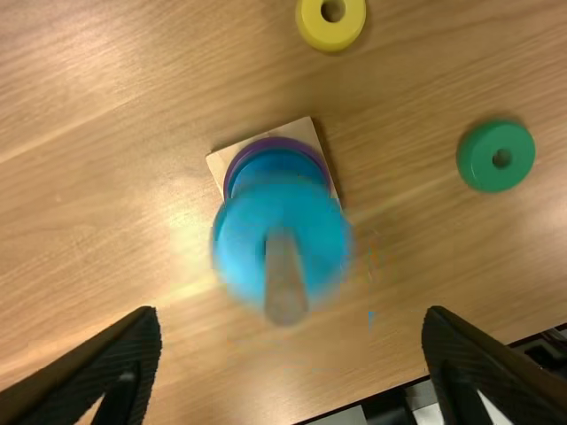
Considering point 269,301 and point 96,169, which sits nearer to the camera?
point 269,301

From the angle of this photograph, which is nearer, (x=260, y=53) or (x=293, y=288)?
(x=293, y=288)

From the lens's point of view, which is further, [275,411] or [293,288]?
[275,411]

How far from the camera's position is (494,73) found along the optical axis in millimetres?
268

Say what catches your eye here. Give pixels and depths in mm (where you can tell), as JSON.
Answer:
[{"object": "peg", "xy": [286, 288], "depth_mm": 108}, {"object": "dark green ring", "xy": [478, 168]}, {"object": "dark blue ring", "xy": [276, 163]}]

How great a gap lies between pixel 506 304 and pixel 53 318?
0.419 metres

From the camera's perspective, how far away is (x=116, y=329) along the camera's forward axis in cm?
7.7

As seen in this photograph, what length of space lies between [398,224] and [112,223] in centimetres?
24.2

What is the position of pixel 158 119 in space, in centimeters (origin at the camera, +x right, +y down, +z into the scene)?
(-9.9, -7.0, 26.7)

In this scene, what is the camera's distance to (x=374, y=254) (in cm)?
30.6

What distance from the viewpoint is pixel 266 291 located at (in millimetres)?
112

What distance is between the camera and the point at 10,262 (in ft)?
0.961

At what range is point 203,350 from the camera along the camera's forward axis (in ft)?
1.067

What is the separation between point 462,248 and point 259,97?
0.219 m

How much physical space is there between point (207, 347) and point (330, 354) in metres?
0.117

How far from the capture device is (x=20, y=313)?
1.007 ft

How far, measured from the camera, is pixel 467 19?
256 millimetres

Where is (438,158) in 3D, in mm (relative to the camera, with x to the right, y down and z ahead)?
(126, -44, 284)
